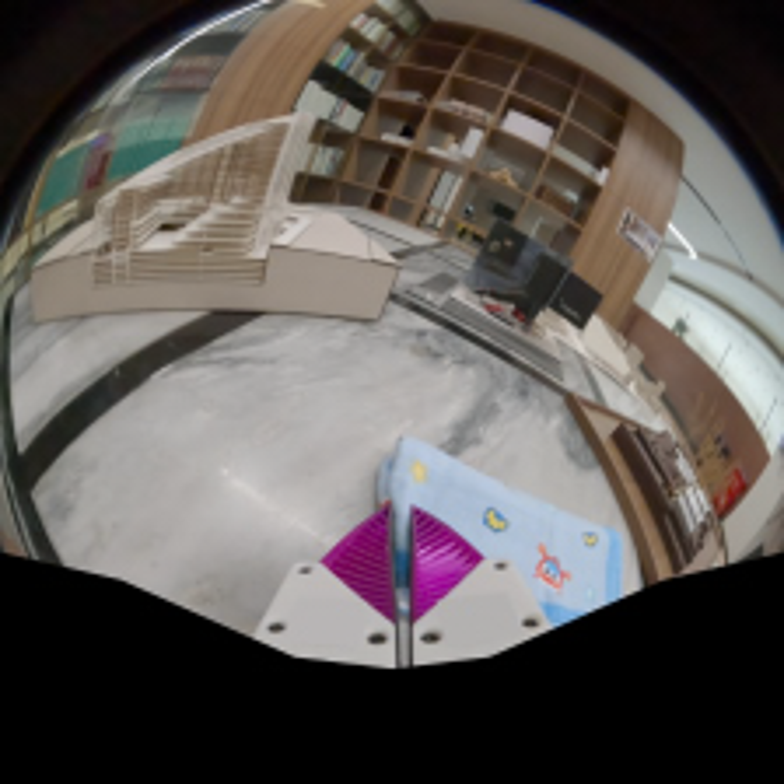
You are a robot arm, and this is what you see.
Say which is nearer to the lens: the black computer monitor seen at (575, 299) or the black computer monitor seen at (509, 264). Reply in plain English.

Between the black computer monitor seen at (509, 264) and the black computer monitor seen at (575, 299), the nearer to the camera turns out to be the black computer monitor seen at (575, 299).

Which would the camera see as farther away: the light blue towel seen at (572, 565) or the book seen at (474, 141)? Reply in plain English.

Between the light blue towel seen at (572, 565) and the book seen at (474, 141), the more distant from the lens is the book.

